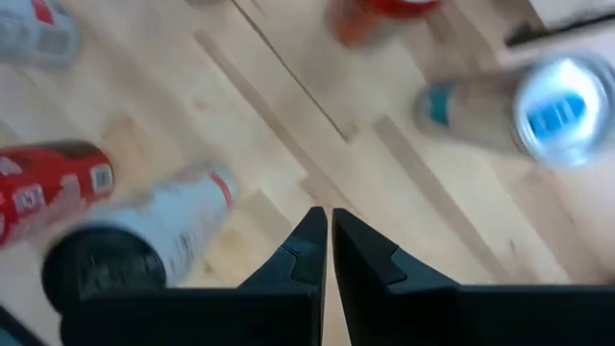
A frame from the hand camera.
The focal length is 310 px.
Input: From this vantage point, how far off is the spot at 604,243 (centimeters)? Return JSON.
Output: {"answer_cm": 30}
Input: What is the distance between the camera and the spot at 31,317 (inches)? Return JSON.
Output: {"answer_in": 12}
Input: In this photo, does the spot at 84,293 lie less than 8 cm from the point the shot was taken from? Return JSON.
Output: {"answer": false}
